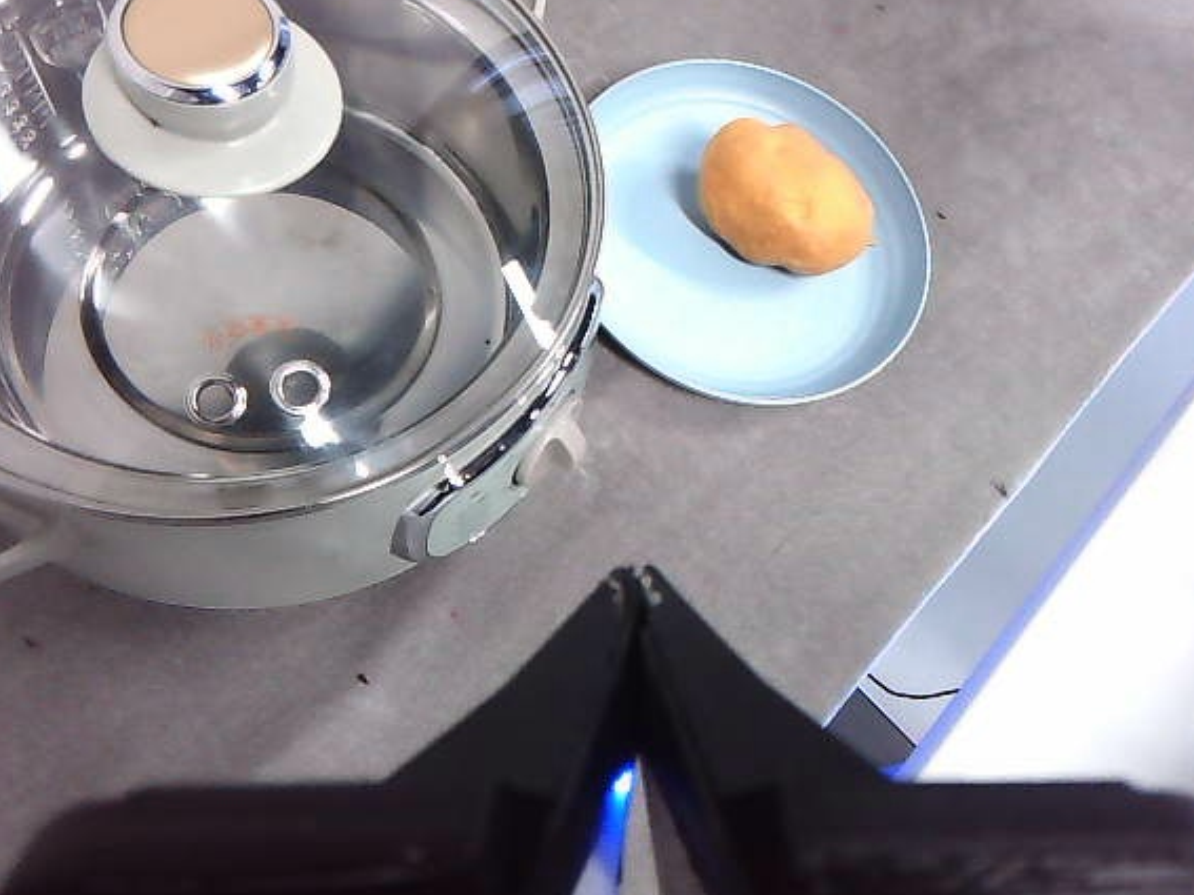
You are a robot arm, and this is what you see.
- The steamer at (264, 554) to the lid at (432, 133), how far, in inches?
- About 7.8 in apart.
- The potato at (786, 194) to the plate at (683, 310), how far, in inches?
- About 3.0 in apart.
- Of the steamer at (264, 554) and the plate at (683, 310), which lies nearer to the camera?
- The steamer is nearer the lens.
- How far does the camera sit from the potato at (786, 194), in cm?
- I'd say 46.0 cm.
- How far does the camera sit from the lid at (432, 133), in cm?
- 40.9 cm, roughly.
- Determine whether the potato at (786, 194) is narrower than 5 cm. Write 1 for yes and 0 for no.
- 0
